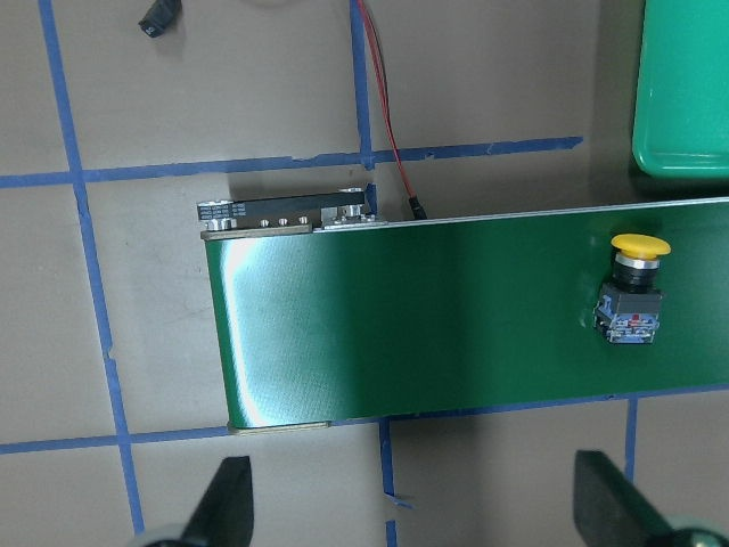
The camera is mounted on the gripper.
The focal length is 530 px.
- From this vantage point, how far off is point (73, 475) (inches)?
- Estimated at 19.2 inches.
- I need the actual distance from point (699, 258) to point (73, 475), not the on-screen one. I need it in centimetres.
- Roughly 57.1 centimetres in a straight line.
